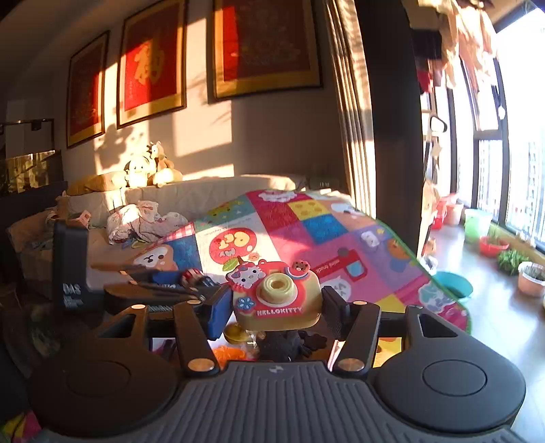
<question>Give me the range from the camera to the surface at x=286, y=325. A rough figure will do.</question>
<answer>Approx. 12 centimetres</answer>
<question>For the surface at x=101, y=291 and the surface at x=488, y=262, whose distance to the camera is larger?</question>
<answer>The surface at x=488, y=262</answer>
<question>Calculate the distance from the surface at x=488, y=262 to the surface at x=101, y=291. A rough figure will do.</question>
<answer>Approx. 251 centimetres</answer>
<question>Could you work out the distance between the surface at x=286, y=325 and the surface at x=155, y=229? A rough figure will do.</question>
<answer>Approx. 127 centimetres</answer>
